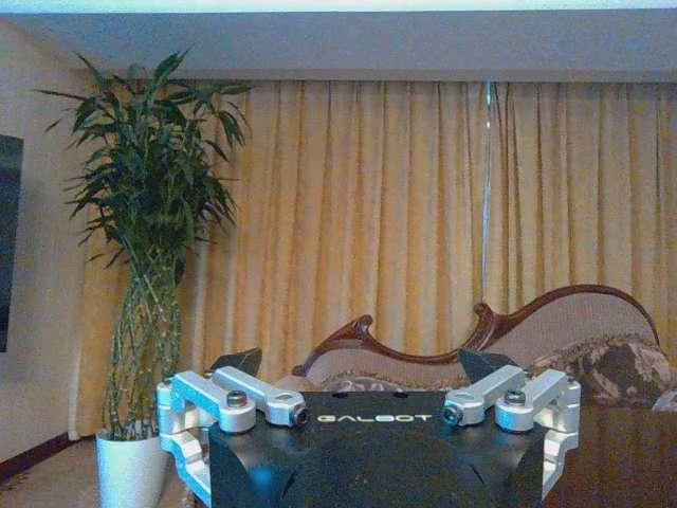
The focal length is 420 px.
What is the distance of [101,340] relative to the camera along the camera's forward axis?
261.9 centimetres

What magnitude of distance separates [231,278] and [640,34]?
99.16 inches

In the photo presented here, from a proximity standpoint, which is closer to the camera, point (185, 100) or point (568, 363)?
point (568, 363)

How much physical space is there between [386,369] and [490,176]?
1413 millimetres

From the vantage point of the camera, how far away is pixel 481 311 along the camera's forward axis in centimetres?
199.9

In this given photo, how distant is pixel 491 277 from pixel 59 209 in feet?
8.534

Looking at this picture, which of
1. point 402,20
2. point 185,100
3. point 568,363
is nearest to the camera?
point 568,363

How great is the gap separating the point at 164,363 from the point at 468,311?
168.3 centimetres

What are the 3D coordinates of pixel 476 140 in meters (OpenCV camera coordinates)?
(0.838, -0.736, 2.574)

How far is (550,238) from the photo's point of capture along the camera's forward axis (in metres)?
2.524

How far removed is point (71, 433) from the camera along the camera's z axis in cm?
253.7

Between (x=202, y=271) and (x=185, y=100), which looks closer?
(x=185, y=100)

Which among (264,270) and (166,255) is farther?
(264,270)

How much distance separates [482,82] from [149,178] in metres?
2.047

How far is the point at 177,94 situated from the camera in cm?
207.5

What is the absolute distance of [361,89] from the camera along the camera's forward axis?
264.4 centimetres

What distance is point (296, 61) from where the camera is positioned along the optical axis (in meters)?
2.371

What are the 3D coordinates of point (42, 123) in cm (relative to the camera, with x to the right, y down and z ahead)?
(-165.9, -75.0, 227.2)

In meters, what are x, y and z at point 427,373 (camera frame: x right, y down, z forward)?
(0.391, 0.520, 1.882)

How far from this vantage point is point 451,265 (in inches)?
98.64

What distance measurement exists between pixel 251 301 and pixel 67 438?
1.408 m

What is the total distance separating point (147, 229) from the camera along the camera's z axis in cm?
188.9

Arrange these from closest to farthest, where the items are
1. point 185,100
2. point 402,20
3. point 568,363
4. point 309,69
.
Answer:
point 568,363 → point 402,20 → point 185,100 → point 309,69
